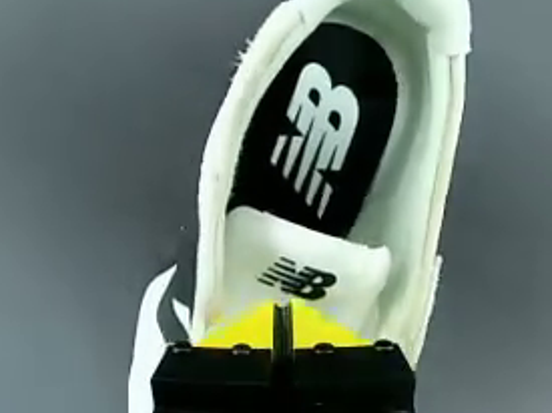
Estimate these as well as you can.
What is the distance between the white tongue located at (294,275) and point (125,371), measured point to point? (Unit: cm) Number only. 16.2
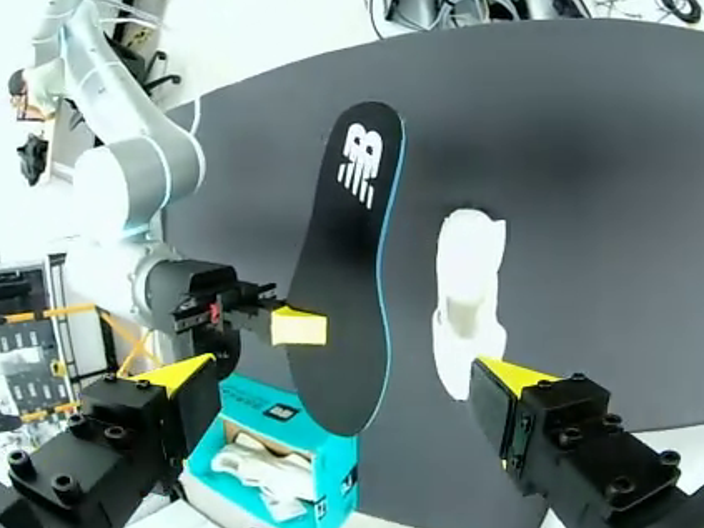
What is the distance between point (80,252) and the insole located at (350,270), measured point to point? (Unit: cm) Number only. 33.9
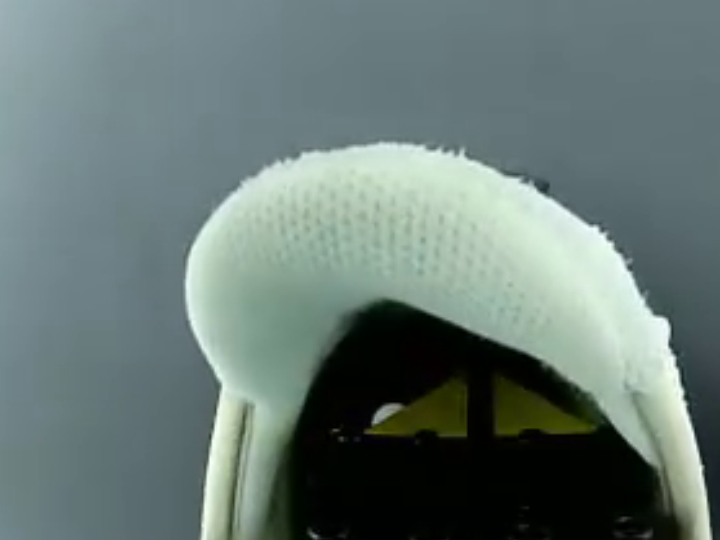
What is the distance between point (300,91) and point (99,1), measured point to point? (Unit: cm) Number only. 15.6
